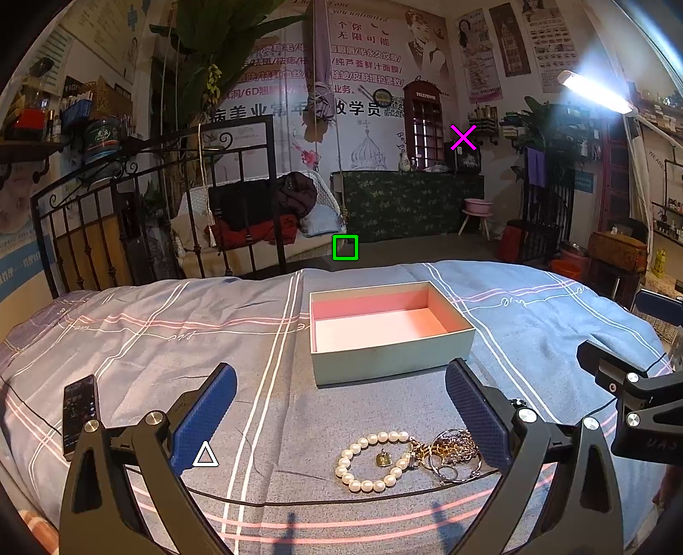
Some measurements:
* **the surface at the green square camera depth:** 2.57 m
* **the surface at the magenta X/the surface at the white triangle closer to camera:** The surface at the white triangle
